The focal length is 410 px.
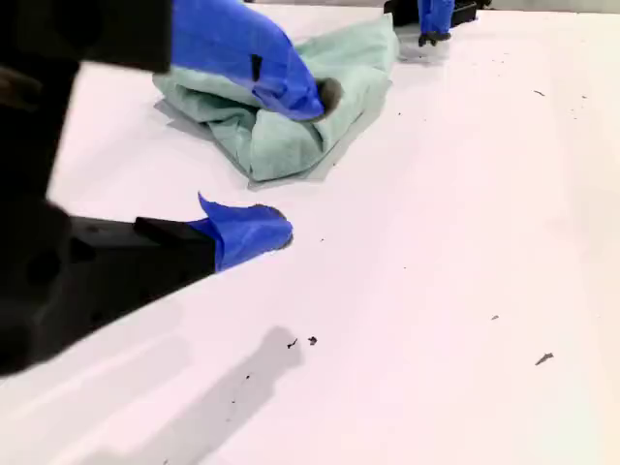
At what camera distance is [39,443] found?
12.4cm

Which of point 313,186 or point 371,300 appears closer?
point 371,300

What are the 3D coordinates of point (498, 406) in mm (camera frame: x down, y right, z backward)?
(63, 52, -133)

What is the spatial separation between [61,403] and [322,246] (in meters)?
0.110

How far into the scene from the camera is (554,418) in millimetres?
130

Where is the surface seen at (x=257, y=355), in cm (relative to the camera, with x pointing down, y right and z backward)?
(5.0, -2.6, -14.6)

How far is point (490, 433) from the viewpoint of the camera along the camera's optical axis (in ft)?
0.415

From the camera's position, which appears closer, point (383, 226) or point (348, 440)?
point (348, 440)

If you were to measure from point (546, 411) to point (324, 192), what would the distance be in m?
0.143

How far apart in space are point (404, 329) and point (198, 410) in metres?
0.074

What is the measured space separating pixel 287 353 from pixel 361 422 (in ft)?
0.114

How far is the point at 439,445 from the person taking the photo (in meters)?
0.124

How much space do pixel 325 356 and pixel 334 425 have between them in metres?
0.024

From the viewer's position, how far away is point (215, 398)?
0.134m

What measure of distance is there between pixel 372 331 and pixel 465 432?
0.044 metres

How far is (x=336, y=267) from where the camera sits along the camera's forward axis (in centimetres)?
17.8

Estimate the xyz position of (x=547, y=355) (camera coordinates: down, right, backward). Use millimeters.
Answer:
(50, 75, -148)

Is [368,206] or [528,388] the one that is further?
[368,206]

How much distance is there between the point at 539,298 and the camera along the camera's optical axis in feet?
0.542

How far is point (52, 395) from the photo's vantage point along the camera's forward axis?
13.5 centimetres

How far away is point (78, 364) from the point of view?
141 mm
